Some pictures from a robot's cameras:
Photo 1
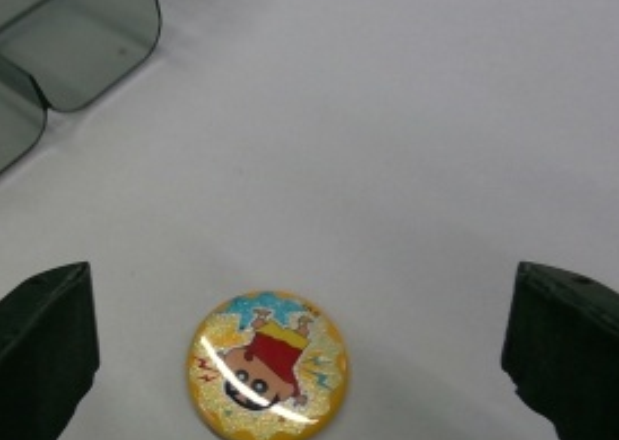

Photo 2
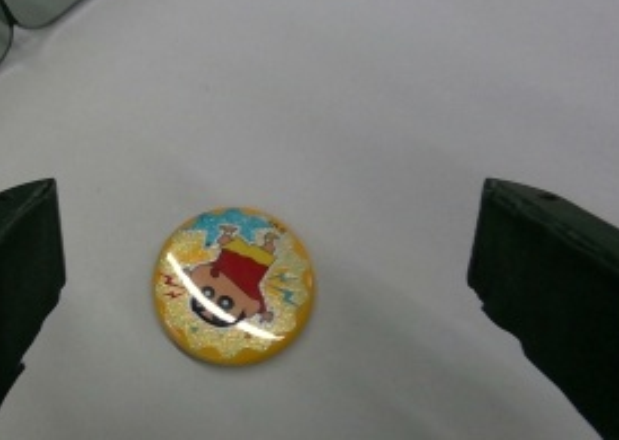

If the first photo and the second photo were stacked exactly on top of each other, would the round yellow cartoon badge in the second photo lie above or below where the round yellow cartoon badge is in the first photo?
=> above
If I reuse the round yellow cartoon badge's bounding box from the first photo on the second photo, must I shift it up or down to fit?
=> up
